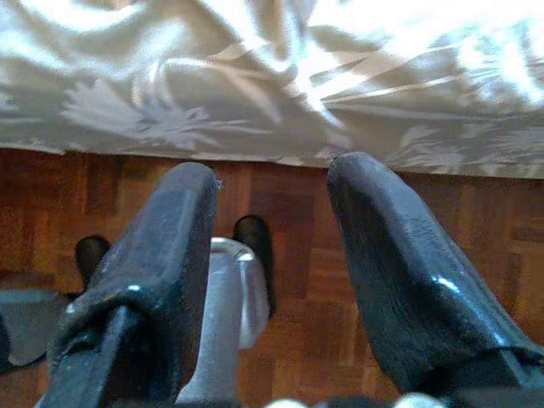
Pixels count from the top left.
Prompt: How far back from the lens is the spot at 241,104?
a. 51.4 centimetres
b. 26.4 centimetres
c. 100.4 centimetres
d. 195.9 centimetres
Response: b

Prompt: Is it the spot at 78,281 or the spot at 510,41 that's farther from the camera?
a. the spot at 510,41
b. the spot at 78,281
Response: b

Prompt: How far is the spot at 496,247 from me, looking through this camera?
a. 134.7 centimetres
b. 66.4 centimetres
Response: b

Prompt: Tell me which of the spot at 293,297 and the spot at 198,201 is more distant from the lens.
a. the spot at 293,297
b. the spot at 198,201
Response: a

